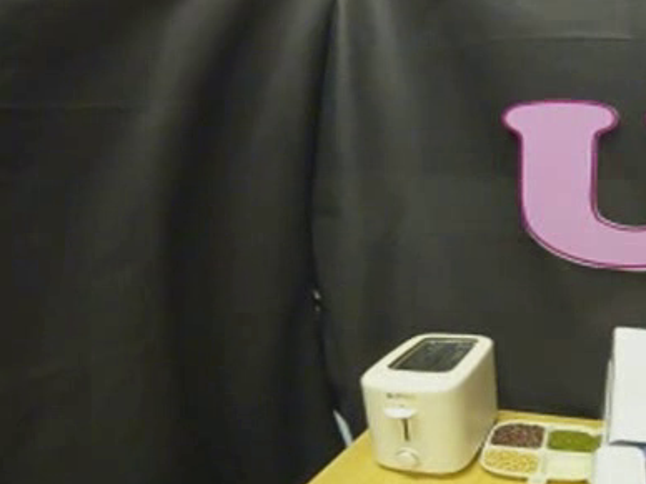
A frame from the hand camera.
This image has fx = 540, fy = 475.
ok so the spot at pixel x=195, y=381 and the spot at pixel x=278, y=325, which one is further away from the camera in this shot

spot at pixel x=278, y=325

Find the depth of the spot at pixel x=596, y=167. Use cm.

62.6

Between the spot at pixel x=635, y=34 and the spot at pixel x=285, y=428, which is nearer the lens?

spot at pixel x=635, y=34

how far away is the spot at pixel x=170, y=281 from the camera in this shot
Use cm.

67.1

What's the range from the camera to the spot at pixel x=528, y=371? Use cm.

72.1

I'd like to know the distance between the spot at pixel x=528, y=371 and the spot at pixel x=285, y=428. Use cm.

40.8

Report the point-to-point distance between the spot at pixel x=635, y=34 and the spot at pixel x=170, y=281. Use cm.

70.0

